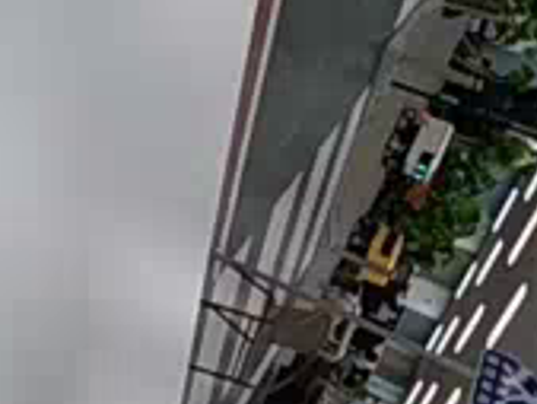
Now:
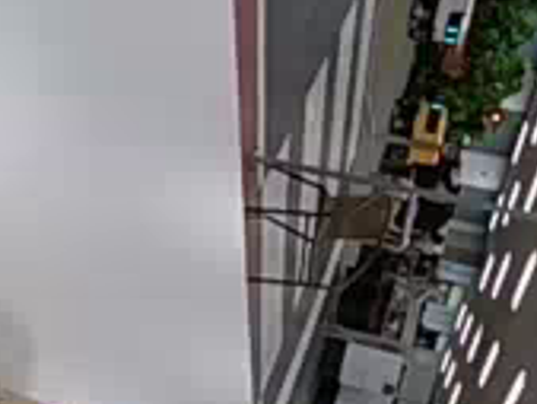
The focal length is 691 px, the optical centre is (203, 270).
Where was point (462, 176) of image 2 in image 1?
[407, 299]
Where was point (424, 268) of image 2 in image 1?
[354, 381]
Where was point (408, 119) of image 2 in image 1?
[366, 238]
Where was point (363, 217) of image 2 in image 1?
[301, 331]
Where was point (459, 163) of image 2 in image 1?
[406, 287]
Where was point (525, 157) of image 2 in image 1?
[469, 294]
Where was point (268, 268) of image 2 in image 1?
[204, 358]
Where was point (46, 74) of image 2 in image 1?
[82, 342]
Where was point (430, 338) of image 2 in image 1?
out of view
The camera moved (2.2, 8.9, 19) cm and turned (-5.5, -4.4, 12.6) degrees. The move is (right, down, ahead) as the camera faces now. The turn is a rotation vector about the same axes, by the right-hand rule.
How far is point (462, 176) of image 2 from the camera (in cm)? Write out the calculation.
In image 1: (407, 299)
Lens distortion: small
With the camera's turn undone = (407, 299) rotated by (5.5, 4.4, -12.6) degrees = (461, 180)
Disparity in y = 180 - 176 = 4 px, too small to triangulate
Estimated depth ~ 968.3 cm
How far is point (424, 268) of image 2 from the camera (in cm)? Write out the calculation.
In image 1: (354, 381)
Lens distortion: small
With the camera's turn undone = (354, 381) rotated by (5.5, 4.4, -12.6) degrees = (422, 274)
Disparity in y = 274 - 268 = 6 px, too small to triangulate
Estimated depth ~ 948.4 cm
